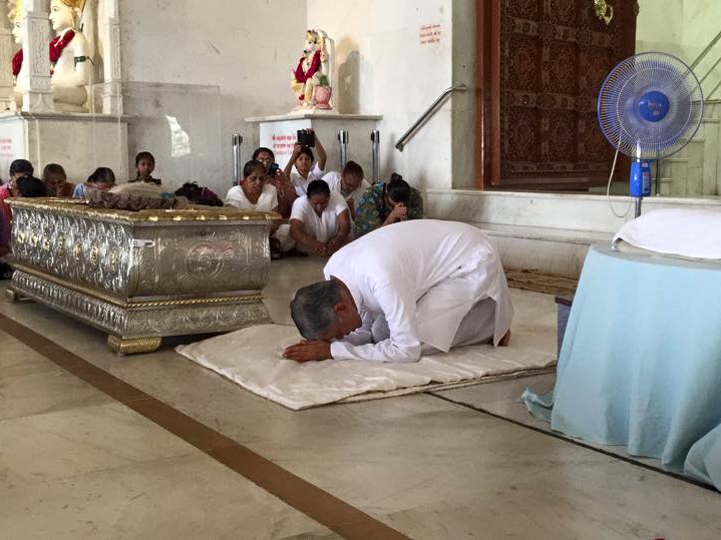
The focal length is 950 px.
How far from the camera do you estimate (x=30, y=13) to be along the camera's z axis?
10.3 meters

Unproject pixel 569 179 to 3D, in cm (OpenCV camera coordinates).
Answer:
(223, -96, 1008)

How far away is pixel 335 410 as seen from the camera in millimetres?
3573

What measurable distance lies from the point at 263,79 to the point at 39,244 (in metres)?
6.10

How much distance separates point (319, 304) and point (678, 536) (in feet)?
6.39

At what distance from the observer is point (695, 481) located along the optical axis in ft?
8.84

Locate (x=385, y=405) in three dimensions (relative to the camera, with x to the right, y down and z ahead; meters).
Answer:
(0.10, 0.52, 3.64)

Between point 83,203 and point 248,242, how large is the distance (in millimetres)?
1221

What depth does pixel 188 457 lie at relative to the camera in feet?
10.0

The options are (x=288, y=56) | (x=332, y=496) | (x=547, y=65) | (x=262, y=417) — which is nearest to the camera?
(x=332, y=496)

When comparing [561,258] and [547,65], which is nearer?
[561,258]

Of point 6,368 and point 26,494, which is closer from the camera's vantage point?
point 26,494

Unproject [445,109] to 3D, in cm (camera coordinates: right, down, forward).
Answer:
(85, -160, 942)

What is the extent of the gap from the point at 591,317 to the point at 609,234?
452 centimetres

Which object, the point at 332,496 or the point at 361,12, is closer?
the point at 332,496

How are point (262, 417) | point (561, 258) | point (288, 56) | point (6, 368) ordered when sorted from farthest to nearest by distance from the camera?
point (288, 56) → point (561, 258) → point (6, 368) → point (262, 417)

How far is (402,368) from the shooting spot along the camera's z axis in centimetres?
404

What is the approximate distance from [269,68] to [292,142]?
166 cm

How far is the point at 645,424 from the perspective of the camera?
287cm

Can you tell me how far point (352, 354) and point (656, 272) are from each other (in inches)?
65.2

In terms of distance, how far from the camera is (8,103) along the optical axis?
12282 millimetres

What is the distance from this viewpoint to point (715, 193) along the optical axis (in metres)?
8.77

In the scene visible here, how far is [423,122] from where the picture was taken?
31.9 feet
